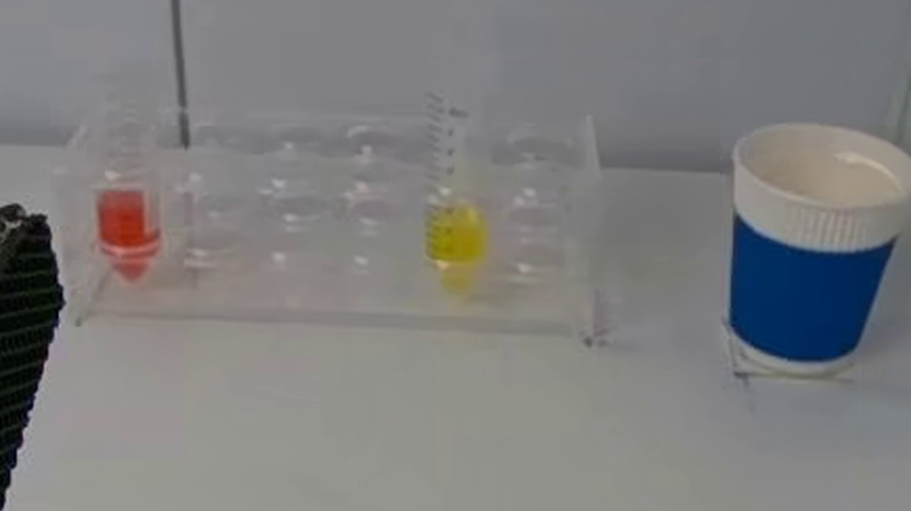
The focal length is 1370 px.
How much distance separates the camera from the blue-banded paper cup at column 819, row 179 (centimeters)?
roughly 58.9 centimeters
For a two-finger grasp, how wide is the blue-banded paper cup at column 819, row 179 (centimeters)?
roughly 6.4 centimeters
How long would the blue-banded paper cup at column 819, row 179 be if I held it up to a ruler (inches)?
roughly 4.3 inches
